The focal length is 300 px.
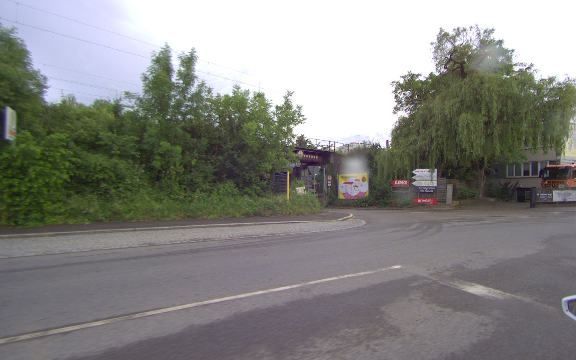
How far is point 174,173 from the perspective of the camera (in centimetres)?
1356

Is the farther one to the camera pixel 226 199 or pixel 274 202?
pixel 274 202

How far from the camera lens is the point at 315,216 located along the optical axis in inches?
530

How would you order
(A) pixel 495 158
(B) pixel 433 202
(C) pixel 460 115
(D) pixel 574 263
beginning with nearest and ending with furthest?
(D) pixel 574 263
(C) pixel 460 115
(B) pixel 433 202
(A) pixel 495 158

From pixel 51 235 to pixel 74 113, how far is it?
8068 mm

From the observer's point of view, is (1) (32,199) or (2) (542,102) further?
(2) (542,102)

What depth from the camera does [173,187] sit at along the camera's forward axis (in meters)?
13.1

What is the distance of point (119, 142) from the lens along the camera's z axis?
12086mm

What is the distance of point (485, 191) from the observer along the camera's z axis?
128 ft

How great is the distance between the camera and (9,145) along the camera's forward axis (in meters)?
8.49

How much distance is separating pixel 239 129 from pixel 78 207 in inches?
310

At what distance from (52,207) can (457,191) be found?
34208 mm

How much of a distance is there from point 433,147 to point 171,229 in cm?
2210

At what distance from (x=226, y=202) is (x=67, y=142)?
6221 millimetres

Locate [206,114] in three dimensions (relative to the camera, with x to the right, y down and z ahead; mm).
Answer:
(-4512, -3494, 15905)

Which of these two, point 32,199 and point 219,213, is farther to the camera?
point 219,213

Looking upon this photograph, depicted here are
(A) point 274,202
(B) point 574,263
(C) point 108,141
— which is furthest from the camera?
(A) point 274,202

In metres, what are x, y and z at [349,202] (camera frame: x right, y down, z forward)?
(5.78, 1.96, 29.08)

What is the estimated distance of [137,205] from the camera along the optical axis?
11262mm

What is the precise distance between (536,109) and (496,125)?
2.91 m

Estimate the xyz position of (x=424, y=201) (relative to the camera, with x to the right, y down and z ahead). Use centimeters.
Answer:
(1109, 153, 2432)

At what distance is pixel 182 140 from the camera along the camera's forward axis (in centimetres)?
1464

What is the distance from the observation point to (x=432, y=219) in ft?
39.8
